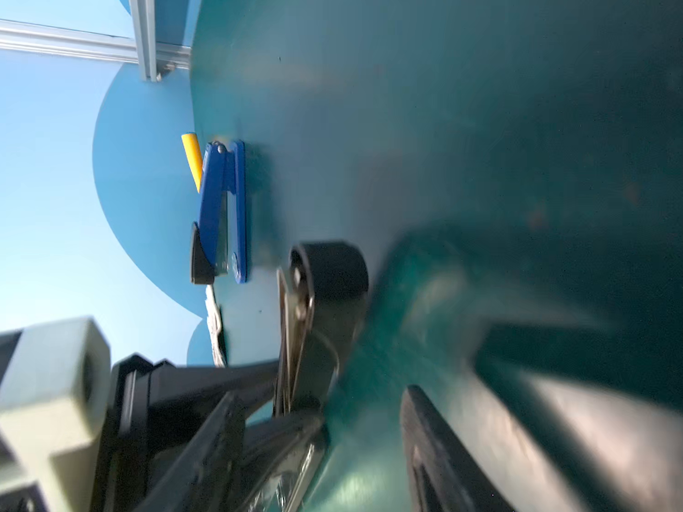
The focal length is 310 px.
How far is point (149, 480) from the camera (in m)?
0.12
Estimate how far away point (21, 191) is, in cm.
58.7
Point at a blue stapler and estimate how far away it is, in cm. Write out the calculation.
Position in the image: (224, 160)
Endpoints: (219, 142), (219, 273)
Apparent size = 273 - 142 = 131 px
Actual size ≈ 13.2 cm
Depth = focal length × actual size / apparent size = 310 × 13.2 / 131 = 31.2 cm
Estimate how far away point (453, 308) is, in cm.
10.0
